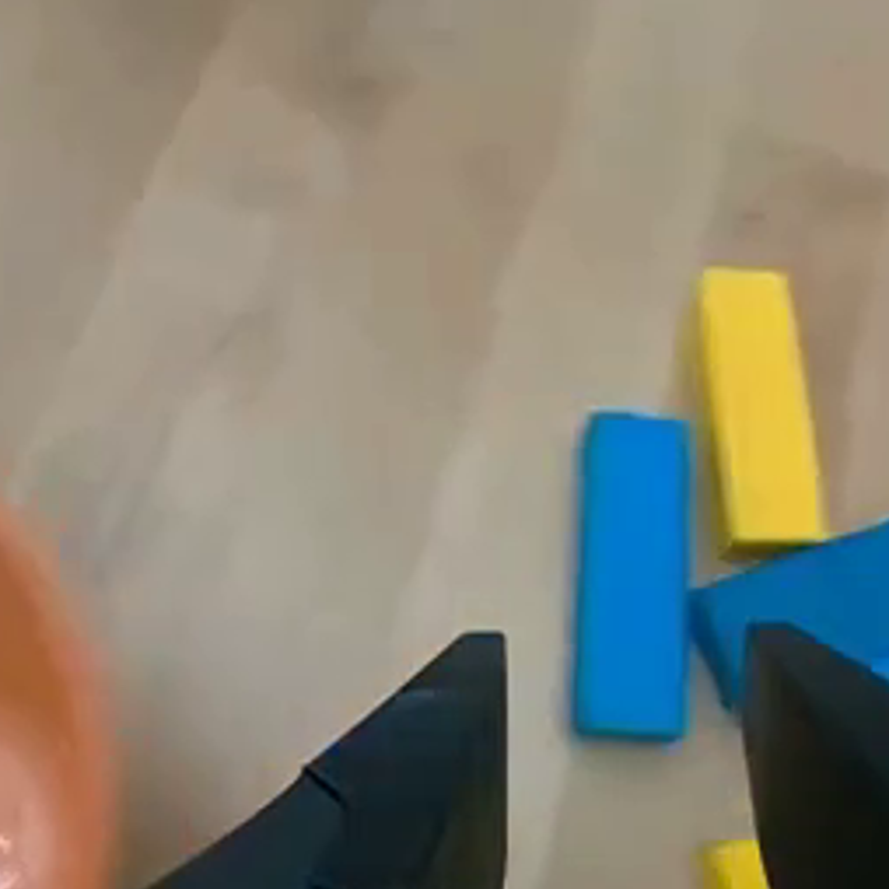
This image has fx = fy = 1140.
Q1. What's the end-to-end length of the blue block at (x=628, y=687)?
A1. 7.5 centimetres.

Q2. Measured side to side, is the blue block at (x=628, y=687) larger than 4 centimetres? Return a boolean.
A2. False

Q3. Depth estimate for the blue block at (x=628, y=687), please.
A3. 24.9 centimetres.

